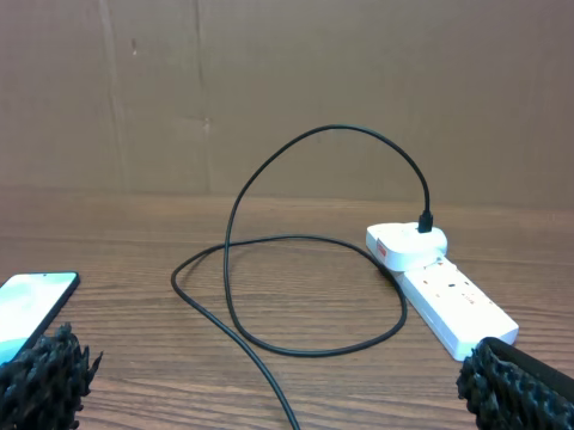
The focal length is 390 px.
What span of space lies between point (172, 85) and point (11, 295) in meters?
0.353

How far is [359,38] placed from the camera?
1.746ft

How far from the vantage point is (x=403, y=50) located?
0.533 meters

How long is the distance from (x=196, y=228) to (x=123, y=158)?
0.207 m

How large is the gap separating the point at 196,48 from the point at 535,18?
45.8 cm

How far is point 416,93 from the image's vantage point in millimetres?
555

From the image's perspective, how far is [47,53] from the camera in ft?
1.893

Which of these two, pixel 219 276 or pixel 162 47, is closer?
pixel 219 276

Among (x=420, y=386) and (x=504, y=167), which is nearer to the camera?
(x=420, y=386)

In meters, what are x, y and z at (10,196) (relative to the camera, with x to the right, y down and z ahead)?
(-0.468, -0.031, 0.650)

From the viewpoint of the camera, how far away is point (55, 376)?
0.079 m

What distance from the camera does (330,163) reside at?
24.02 inches

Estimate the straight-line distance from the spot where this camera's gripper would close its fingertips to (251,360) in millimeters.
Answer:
250

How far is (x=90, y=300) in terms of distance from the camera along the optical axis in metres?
0.398

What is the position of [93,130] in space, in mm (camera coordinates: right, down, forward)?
(-311, -136, 622)

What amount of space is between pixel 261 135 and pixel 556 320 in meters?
0.440

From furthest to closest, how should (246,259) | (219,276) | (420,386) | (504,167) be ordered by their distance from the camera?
1. (504,167)
2. (246,259)
3. (219,276)
4. (420,386)

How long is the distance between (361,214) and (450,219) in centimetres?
12.7

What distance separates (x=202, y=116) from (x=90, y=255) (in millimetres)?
260

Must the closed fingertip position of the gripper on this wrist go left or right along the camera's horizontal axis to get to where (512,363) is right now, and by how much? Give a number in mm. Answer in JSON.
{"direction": "right", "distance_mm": 48}

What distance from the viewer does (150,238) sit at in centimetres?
51.6

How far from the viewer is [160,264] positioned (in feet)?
1.504

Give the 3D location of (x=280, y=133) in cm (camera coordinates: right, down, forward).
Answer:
(-1.0, -12.6, 59.7)

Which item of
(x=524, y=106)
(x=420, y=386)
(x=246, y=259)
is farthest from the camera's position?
(x=524, y=106)

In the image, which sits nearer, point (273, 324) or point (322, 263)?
point (273, 324)

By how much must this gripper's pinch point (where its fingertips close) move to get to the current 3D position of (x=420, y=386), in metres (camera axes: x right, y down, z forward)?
(0.105, 0.100, 0.208)

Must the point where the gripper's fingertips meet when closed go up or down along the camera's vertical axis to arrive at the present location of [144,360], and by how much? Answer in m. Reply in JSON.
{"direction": "down", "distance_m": 0.089}
